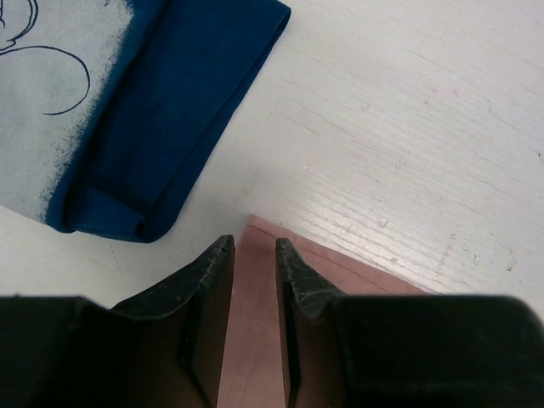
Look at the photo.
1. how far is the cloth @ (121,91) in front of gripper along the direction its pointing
Something like 0.066 m.
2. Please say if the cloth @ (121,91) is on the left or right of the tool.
Left, that's it.
